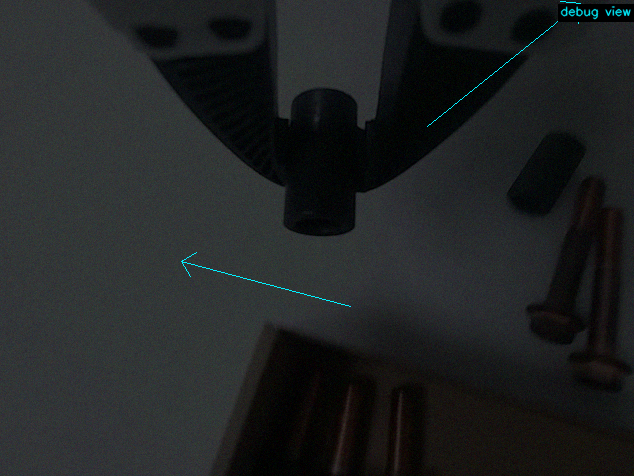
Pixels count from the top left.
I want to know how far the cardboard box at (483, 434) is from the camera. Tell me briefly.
Around 16.3 cm.
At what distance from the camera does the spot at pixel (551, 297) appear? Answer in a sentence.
The spot at pixel (551, 297) sits about 17.3 cm away.
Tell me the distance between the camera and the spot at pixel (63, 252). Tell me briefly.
18.6 cm.
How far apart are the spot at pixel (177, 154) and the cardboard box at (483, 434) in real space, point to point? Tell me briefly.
About 16.6 cm.
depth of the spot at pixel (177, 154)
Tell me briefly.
19.7 cm or so.
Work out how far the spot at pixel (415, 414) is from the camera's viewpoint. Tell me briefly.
16.6 cm, roughly.
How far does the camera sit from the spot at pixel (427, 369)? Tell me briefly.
Roughly 17.4 cm.
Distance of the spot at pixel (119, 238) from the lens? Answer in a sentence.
That's 18.7 cm.
